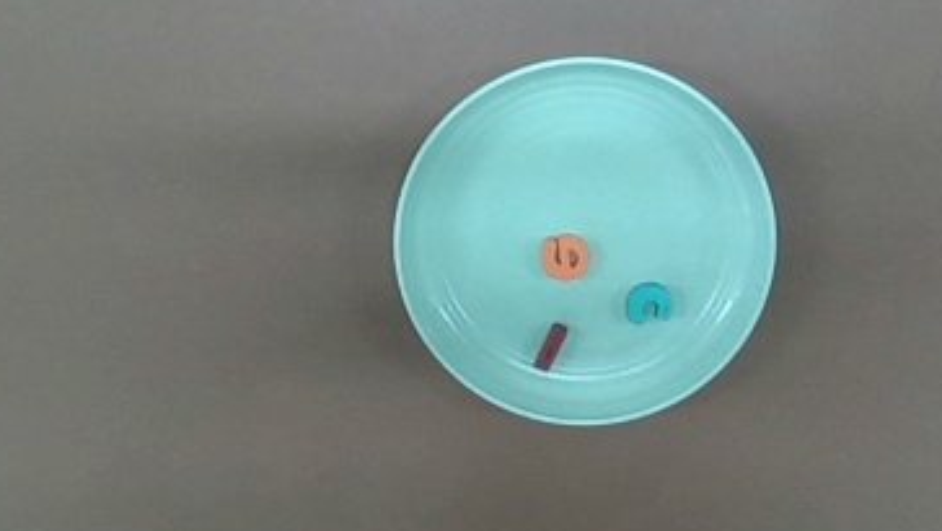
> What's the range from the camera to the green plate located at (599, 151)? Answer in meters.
0.528m.
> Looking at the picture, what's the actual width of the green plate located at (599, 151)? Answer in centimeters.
19.5cm.
